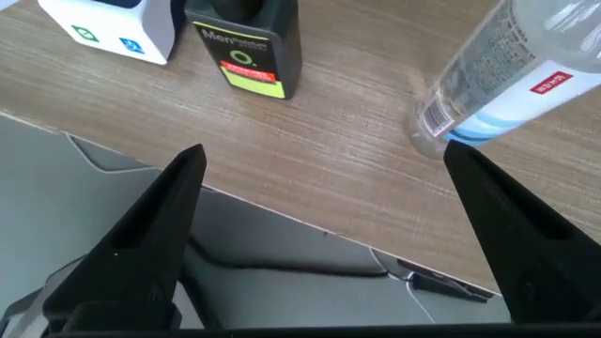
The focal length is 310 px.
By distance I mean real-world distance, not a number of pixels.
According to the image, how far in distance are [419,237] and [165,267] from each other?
20.3 centimetres

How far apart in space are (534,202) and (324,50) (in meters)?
0.21

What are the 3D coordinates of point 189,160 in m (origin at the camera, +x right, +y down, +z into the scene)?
(-0.037, -0.002, 0.105)

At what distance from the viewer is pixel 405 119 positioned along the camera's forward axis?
249 mm

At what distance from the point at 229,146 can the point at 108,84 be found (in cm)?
12.4

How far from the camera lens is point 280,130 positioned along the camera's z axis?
0.834 feet

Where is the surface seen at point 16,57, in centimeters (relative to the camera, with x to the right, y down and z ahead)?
(-25.4, -9.7, 27.6)

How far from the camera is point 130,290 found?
0.218 ft

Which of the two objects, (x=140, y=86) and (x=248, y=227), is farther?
(x=248, y=227)

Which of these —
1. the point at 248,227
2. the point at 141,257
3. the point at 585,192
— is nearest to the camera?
the point at 141,257

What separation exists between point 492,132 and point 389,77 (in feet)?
0.34

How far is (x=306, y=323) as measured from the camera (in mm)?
922

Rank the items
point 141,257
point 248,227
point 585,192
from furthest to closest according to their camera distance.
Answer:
point 248,227 > point 585,192 > point 141,257

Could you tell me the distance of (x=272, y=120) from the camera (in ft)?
0.84

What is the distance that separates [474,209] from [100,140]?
0.924 ft

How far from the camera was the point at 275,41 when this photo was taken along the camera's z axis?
18.2 centimetres

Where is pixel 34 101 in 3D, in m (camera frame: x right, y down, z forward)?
(-0.232, -0.056, 0.268)

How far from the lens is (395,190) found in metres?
0.24

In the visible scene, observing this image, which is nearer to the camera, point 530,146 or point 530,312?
point 530,312

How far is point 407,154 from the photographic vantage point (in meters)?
0.24

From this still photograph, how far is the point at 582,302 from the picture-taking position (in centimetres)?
6.1

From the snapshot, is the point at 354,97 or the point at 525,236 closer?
the point at 525,236

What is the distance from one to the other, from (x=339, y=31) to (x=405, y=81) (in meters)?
0.07
